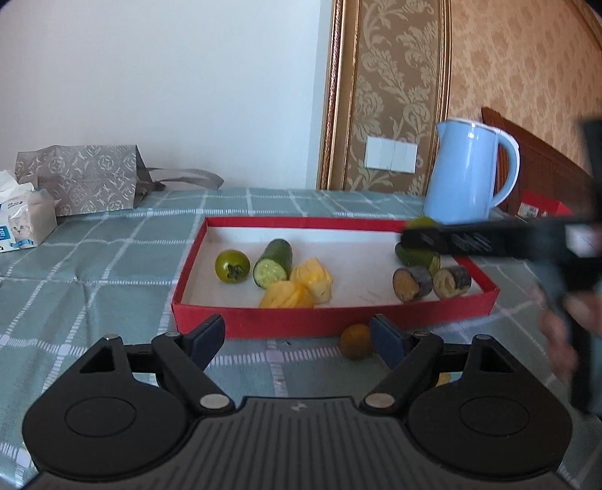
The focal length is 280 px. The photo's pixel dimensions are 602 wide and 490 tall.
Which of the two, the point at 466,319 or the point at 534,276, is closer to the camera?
the point at 466,319

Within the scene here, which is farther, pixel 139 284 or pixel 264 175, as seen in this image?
pixel 264 175

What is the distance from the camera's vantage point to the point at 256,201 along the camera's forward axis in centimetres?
53.8

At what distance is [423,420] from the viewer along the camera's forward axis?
50mm

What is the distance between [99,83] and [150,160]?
0.977 ft

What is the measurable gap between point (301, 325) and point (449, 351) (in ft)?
0.435

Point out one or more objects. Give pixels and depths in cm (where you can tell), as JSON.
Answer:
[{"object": "red box", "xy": [542, 206]}, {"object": "tissue pack", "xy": [23, 222]}, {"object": "grey paper bag", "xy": [79, 181], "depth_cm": 38.7}, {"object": "light blue kettle", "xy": [467, 177], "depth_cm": 48.9}, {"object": "small orange fruit", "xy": [356, 341], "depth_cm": 19.5}]

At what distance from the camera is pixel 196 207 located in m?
0.474

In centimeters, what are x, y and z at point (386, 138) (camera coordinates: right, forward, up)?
(24.8, 72.1, 31.6)

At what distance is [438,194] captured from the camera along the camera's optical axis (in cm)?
53.7

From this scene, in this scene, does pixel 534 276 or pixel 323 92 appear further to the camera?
pixel 323 92

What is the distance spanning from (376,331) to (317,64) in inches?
30.35

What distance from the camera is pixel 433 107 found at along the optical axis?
710 millimetres

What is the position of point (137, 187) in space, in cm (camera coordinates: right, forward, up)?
(-29.5, 44.9, 11.6)

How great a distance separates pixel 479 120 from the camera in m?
0.815

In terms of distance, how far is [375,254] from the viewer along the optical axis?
0.359m

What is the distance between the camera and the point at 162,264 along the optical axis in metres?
0.301

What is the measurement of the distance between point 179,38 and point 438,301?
830mm
